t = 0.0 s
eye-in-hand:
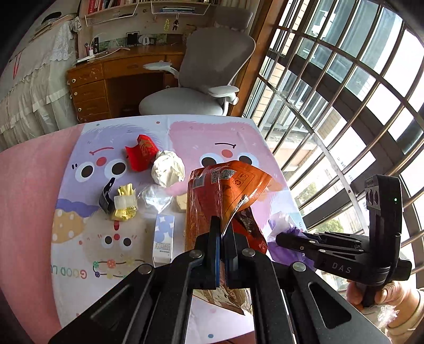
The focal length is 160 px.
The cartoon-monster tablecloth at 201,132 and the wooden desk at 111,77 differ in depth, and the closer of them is the cartoon-monster tablecloth.
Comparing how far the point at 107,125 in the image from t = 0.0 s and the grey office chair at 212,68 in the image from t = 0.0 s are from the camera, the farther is the grey office chair at 212,68 in the image from t = 0.0 s.
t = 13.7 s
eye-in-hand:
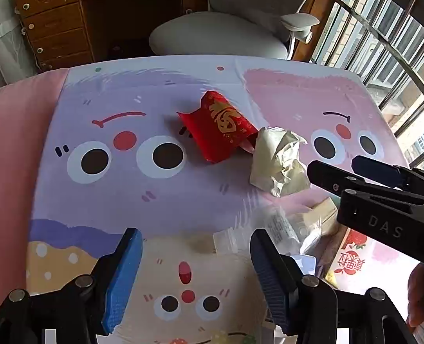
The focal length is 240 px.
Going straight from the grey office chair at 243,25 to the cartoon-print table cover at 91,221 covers ninety-six centimetres.
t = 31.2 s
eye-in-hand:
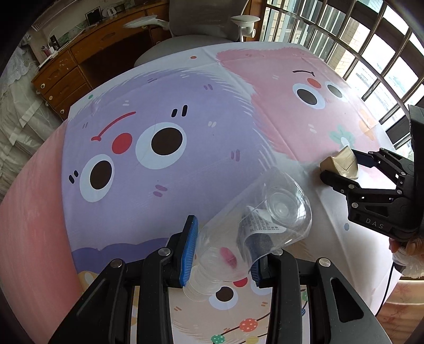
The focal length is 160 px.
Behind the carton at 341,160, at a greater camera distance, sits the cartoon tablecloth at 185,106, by five centimetres.
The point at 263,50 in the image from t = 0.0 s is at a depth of seventy-three centimetres.
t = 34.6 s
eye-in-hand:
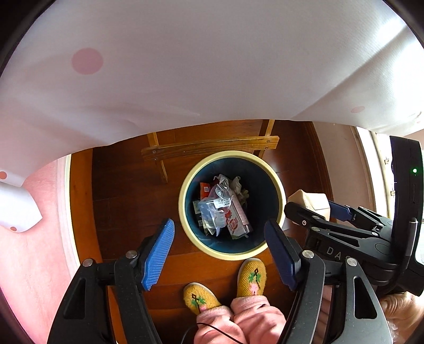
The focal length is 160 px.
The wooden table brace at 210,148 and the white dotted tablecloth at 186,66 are forty-one centimetres apart.
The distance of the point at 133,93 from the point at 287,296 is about eighty-two centimetres.
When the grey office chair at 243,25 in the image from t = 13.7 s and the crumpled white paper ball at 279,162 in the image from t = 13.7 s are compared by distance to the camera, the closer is the crumpled white paper ball.
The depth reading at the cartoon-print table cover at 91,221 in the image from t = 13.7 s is twenty-six centimetres.
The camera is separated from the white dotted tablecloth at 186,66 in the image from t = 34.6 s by five centimetres.
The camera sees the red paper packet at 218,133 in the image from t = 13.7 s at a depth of thirty-two centimetres.
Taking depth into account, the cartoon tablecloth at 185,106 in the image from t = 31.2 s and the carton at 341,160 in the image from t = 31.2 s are twenty-two centimetres apart.
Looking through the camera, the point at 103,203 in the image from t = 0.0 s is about twenty-six centimetres away.
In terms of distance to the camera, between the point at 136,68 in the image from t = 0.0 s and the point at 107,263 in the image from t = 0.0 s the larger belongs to the point at 136,68 in the image from t = 0.0 s.
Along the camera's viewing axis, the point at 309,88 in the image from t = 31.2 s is twenty-four centimetres out.
